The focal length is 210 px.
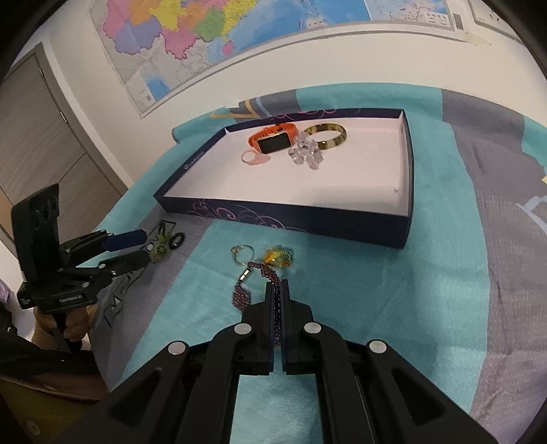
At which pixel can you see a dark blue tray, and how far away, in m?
[307,218], 0.146 m

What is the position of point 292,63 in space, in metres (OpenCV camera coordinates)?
(0.033, -0.310, 0.280)

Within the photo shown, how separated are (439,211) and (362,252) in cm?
7.7

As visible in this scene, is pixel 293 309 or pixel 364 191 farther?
pixel 364 191

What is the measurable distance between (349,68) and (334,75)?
31 millimetres

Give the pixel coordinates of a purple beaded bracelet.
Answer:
(244, 293)

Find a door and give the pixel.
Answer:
(37, 136)

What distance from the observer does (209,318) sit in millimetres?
145

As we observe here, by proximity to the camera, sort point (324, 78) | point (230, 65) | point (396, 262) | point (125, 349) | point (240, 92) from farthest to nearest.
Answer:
point (240, 92)
point (230, 65)
point (324, 78)
point (125, 349)
point (396, 262)

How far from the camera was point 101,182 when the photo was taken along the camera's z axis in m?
1.006

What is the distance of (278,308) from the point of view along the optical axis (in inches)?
4.05

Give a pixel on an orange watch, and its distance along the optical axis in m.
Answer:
(273, 138), 0.248 m

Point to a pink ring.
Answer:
[253,157]

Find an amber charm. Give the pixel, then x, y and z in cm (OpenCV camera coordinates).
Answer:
[277, 259], at (0.2, 1.6, 14.6)

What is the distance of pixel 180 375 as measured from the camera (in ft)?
0.174

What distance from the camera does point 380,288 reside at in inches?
4.55

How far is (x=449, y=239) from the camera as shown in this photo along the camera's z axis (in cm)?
11.2

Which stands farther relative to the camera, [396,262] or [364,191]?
[364,191]

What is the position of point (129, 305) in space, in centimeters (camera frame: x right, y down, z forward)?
(-16.2, 7.7, 18.4)

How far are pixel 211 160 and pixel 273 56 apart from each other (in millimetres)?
234

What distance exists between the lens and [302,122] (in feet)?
0.878

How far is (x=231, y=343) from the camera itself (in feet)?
0.221

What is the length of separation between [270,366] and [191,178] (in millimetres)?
295
